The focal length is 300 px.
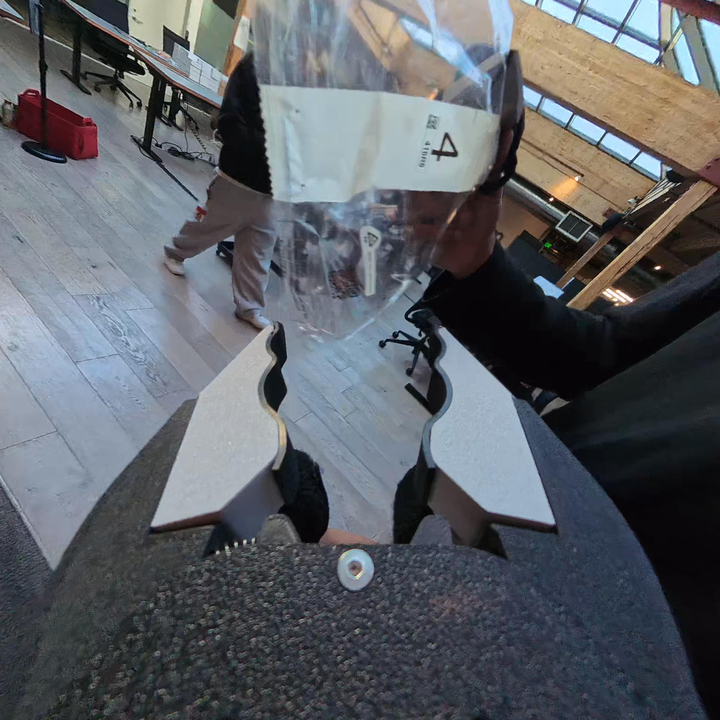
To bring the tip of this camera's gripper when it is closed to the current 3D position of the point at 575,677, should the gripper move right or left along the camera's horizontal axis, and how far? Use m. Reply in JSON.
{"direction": "right", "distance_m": 0.028}

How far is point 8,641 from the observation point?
73.1 centimetres

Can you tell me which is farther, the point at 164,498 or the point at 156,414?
the point at 156,414

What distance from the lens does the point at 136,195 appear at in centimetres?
264.9

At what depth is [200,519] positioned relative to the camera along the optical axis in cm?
6.0

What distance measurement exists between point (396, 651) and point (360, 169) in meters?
0.17

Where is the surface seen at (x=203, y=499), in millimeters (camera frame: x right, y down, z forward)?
(-33, 30, 64)

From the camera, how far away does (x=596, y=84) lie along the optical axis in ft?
11.25

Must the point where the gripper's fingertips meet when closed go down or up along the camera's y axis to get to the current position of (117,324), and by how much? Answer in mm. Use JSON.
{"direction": "up", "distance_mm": 170}

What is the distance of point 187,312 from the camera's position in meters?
1.89

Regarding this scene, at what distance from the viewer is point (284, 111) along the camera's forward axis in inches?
4.93

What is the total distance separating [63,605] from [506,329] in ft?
1.41

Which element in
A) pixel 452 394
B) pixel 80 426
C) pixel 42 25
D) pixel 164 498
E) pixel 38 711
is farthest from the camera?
pixel 42 25

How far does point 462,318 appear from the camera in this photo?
39.1cm

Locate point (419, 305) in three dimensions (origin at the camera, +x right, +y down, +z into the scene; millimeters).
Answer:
(546, -501, 2756)

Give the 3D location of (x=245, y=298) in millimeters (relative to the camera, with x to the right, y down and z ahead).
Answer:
(-777, -418, 2049)

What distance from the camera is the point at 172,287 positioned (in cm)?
199.9

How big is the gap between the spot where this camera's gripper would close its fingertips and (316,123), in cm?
9.4

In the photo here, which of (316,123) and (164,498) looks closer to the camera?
(164,498)

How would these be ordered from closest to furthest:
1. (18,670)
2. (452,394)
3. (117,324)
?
(452,394)
(18,670)
(117,324)

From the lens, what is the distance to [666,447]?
0.821 feet

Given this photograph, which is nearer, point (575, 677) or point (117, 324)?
point (575, 677)

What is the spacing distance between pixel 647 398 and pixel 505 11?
13.33 inches

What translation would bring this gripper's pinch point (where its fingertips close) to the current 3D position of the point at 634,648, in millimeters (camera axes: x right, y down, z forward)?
(41, 57, -108)

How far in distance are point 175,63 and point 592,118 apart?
5.79 metres

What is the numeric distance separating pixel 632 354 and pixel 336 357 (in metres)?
2.09

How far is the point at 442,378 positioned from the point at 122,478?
0.294ft
